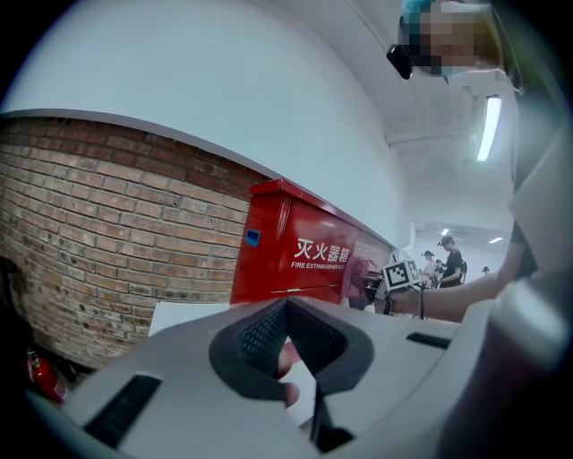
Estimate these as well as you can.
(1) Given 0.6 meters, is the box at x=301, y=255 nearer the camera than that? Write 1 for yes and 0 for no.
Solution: 1
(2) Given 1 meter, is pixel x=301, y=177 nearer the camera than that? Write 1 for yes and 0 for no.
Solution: 1
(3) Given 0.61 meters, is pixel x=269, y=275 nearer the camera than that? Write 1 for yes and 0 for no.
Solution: 1
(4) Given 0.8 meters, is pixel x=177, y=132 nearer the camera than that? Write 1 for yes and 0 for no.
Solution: 1
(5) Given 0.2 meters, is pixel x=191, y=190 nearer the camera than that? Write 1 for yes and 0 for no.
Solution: 0
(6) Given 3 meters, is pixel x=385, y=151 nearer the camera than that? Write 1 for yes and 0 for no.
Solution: 1
